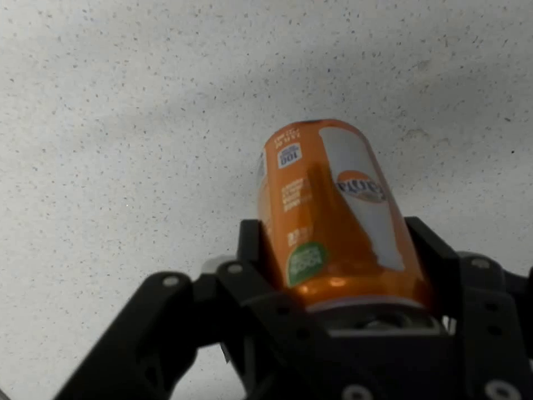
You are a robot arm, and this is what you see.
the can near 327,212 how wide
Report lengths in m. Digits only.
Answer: 0.049
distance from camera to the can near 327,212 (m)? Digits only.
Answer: 0.135
